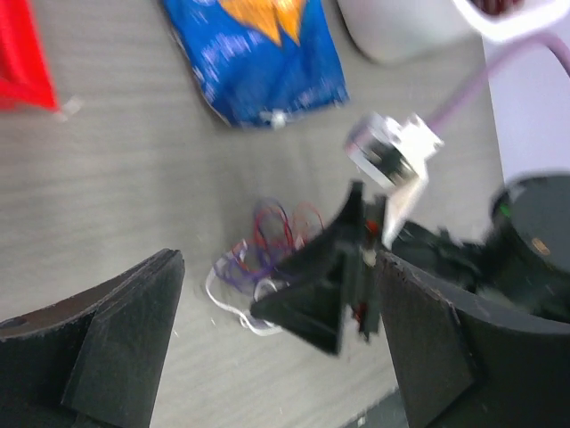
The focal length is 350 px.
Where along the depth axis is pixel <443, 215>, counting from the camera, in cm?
About 52.7 centimeters.
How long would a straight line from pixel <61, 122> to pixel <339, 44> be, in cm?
About 32.3 centimeters.
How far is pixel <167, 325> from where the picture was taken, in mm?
About 131 millimeters.
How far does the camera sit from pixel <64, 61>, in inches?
About 10.6 inches.
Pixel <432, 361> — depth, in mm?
About 93 millimeters.
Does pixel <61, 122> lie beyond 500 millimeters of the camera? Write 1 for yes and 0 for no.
0
